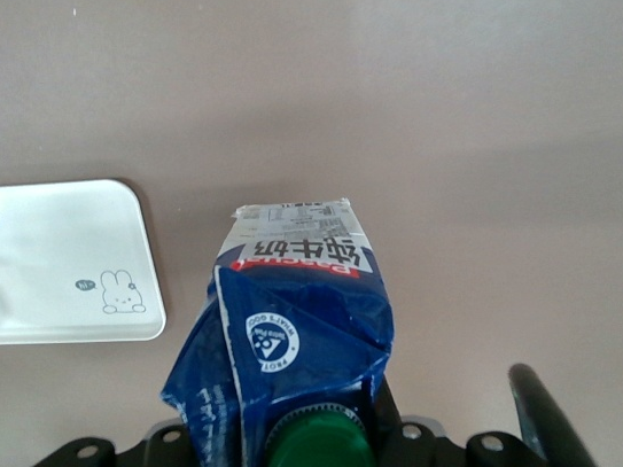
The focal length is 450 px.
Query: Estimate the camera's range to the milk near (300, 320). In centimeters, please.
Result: 13.6
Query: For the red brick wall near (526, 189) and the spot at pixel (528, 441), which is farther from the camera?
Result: not in frame
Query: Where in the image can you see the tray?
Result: (54, 264)
